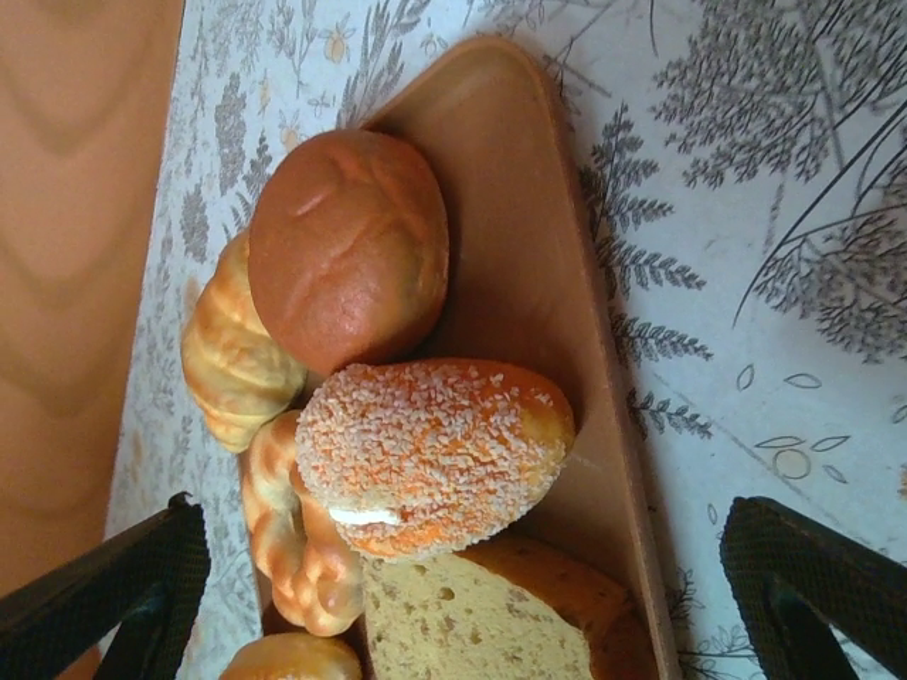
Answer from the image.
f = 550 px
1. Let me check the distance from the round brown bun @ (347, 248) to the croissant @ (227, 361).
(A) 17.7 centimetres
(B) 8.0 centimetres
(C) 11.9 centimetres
C
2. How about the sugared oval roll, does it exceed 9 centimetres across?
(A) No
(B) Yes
A
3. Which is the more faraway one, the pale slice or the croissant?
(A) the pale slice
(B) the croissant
B
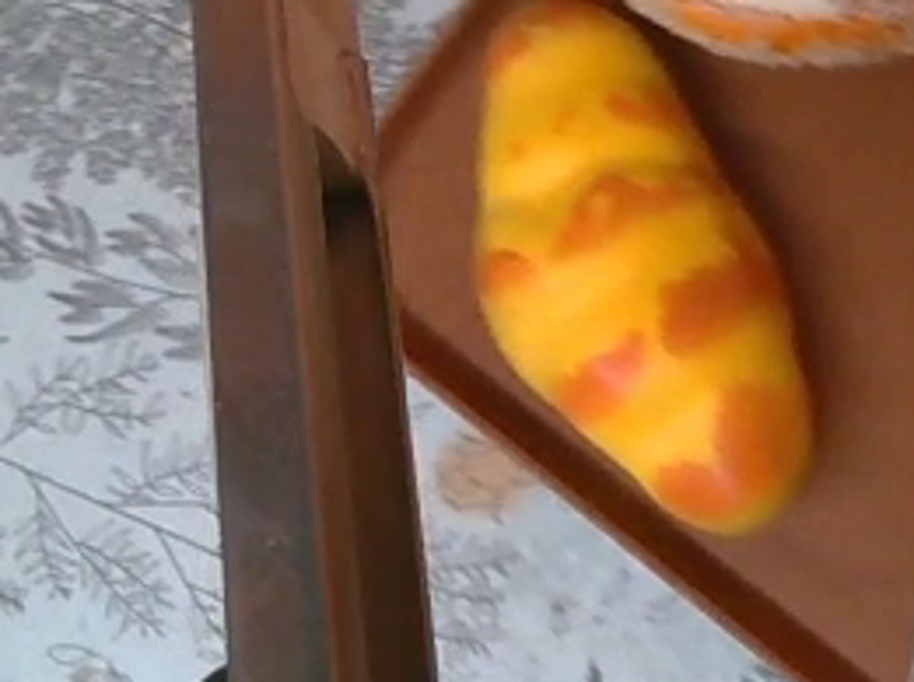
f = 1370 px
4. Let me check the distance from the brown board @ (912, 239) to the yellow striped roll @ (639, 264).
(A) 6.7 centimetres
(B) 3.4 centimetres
A
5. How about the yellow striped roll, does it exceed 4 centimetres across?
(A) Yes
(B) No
A
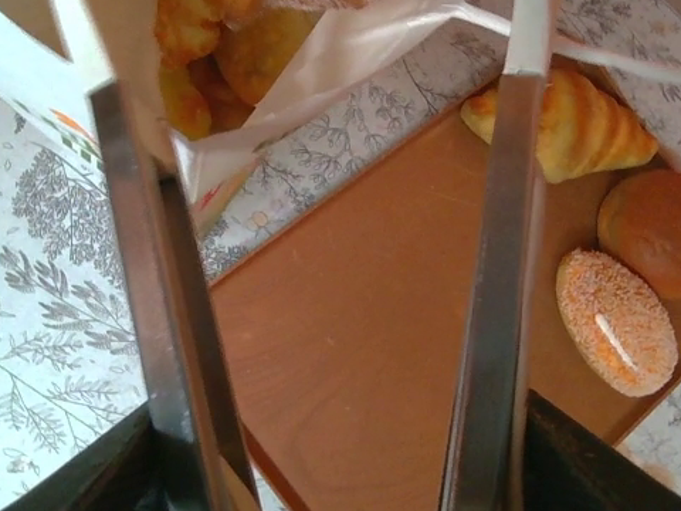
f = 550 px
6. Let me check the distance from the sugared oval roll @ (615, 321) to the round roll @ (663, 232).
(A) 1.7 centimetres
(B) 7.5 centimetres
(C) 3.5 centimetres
B
